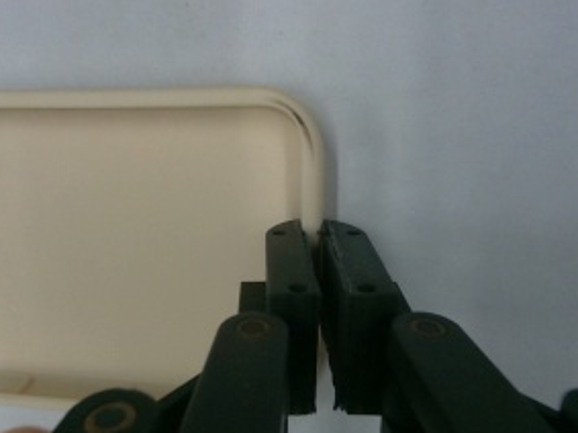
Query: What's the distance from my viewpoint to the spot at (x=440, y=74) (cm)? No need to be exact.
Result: 10 cm
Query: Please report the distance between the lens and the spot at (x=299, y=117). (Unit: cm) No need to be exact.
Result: 11 cm
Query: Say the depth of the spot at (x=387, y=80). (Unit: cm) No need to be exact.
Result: 11 cm
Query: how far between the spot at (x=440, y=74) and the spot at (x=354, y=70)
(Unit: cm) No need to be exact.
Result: 2 cm
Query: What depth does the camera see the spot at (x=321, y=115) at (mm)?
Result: 108 mm
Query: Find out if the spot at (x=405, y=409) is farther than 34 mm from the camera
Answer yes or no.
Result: yes
